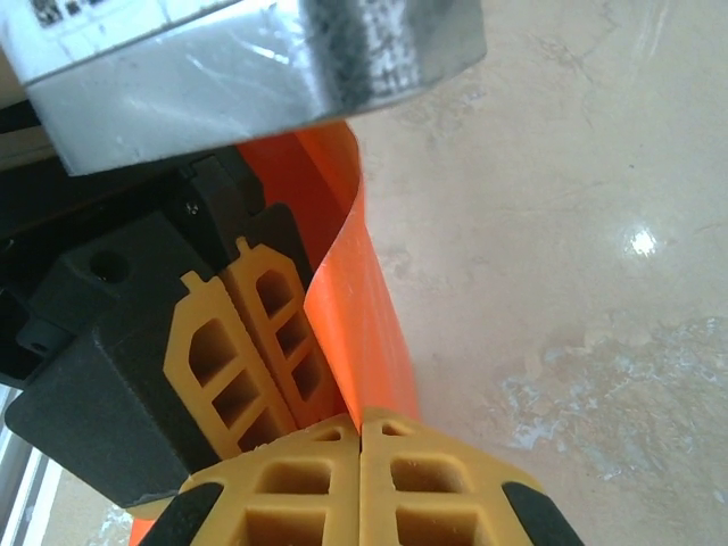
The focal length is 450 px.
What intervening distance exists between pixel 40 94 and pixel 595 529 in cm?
27.2

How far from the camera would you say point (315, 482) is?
7.3 centimetres

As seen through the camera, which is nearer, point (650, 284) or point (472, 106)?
point (650, 284)

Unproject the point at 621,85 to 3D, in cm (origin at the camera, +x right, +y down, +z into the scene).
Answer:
(23.3, -16.5, 39.7)

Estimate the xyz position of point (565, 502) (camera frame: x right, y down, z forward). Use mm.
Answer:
(105, 119, 229)

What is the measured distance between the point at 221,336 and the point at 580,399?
236mm

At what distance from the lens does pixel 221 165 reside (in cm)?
9.4

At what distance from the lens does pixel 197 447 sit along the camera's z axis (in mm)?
79

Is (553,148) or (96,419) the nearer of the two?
(96,419)

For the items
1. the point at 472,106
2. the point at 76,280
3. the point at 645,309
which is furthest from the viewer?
the point at 472,106

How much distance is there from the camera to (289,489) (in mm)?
74

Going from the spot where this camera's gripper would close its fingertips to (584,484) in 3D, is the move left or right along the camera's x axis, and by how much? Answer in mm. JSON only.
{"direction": "right", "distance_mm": 116}

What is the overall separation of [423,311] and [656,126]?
0.250m

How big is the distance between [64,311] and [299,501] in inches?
1.97

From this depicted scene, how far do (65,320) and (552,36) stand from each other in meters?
0.525

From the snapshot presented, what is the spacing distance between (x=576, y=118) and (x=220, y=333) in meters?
0.395

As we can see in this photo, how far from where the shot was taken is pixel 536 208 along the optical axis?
0.340 m

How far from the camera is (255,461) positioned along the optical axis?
0.231 feet

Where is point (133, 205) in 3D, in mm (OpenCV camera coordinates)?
(-43, -12, 84)

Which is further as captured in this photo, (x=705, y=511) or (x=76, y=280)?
(x=705, y=511)

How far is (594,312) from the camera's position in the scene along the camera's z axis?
284 millimetres

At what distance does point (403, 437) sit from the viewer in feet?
0.259

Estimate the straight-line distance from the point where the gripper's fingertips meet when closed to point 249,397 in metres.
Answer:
0.025

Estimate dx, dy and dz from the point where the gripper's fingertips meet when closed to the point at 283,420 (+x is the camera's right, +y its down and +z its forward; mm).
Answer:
(-18, -1, 5)

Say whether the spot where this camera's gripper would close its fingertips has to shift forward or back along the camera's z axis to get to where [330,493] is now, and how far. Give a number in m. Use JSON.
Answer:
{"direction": "back", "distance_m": 0.032}

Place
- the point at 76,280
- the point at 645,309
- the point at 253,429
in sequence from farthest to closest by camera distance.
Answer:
the point at 645,309
the point at 253,429
the point at 76,280

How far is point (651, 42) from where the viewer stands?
1.391 feet
